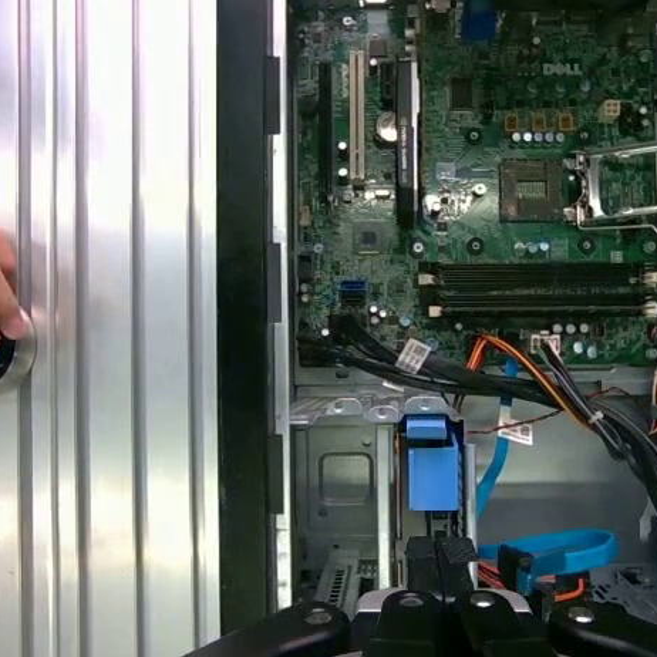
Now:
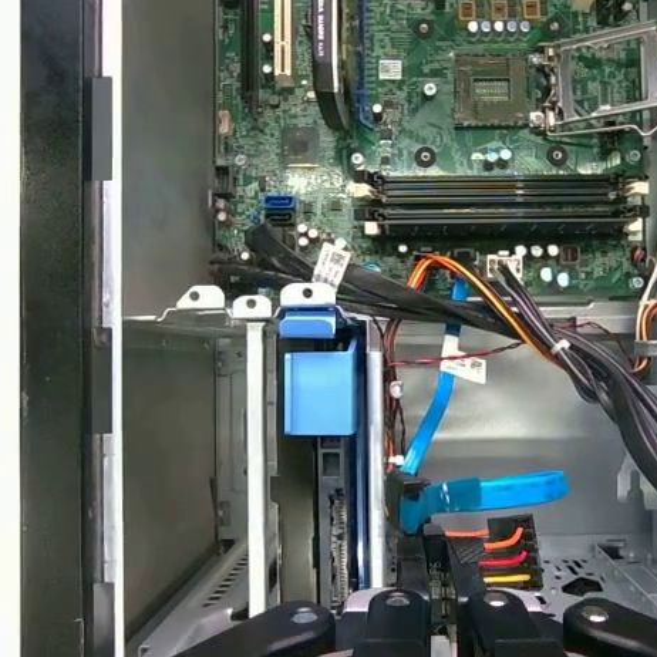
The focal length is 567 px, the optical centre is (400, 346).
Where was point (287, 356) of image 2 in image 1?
[411, 451]
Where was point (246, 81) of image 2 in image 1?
[323, 181]
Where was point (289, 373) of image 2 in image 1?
[412, 464]
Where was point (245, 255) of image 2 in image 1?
[325, 331]
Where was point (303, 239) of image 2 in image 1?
[374, 318]
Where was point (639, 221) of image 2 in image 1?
[655, 303]
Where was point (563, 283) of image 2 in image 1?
[592, 355]
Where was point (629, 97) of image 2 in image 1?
[646, 196]
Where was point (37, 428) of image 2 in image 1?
[232, 513]
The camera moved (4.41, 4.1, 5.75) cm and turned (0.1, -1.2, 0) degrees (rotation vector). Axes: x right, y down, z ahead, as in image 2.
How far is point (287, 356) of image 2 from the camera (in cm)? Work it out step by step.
Same point in image 1: (411, 451)
Lens distortion: small
With the camera's turn undone = (411, 451) rotated by (-0.1, 1.2, 0) degrees = (423, 452)
Disparity in x = 423 - 287 = 136 px
Pixels from centre = 423 - 400 = 23 px
Depth = (focal length * move right - pixels from centre * move ahead) / disparity = (567 * 4.41 - 23 * 5.75) / 136 = (2500.47 - 132.25) / 136 = 2368.22 / 136 = 17.4 cm
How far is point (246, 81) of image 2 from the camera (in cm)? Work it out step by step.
Same point in image 1: (323, 181)
Lens distortion: small
With the camera's turn undone = (323, 181) rotated by (-0.1, 1.2, 0) degrees = (335, 183)
Disparity in y = 183 - 81 = 102 px
Pixels from centre = 183 - 346 = -163 px
Depth = (focal length * move down - pixels from centre * move ahead) / disparity = (567 * 4.1 - (-163) * 5.75) / 102 = (2324.7 - (-937.25)) / 102 = 3261.95 / 102 = 32.0 cm
